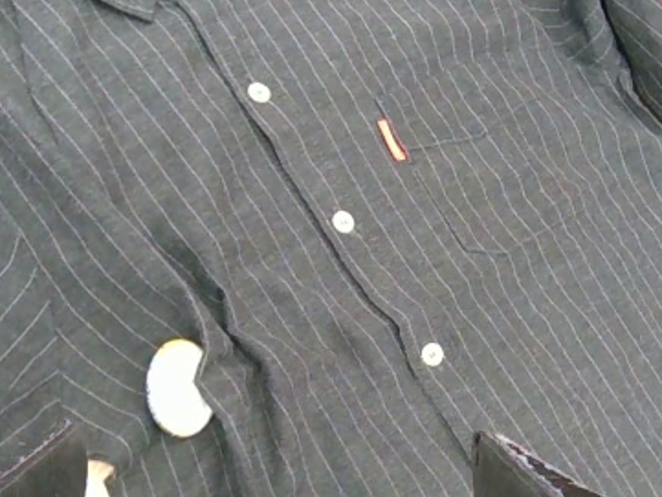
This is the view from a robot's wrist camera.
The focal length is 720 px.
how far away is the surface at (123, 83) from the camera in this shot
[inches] 14 inches
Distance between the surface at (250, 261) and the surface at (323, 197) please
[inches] 2 inches
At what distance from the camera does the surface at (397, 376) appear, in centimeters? 36 centimeters
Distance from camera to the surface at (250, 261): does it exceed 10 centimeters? Yep
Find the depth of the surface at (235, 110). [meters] 0.38 meters
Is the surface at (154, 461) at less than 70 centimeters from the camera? Yep
